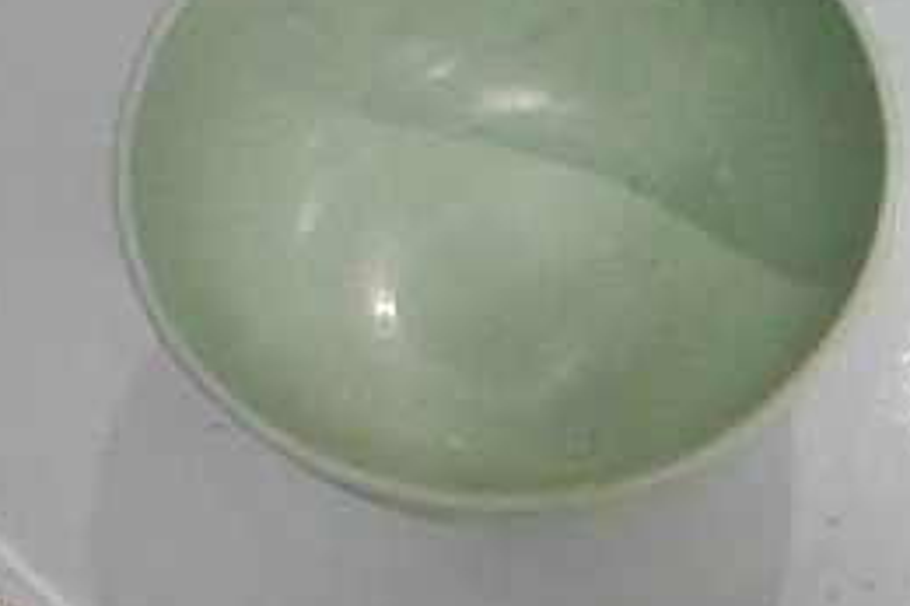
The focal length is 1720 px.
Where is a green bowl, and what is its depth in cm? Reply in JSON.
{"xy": [505, 131], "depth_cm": 34.8}
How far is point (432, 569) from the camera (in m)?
0.334
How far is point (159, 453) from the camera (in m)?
0.342
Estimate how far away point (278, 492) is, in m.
0.339
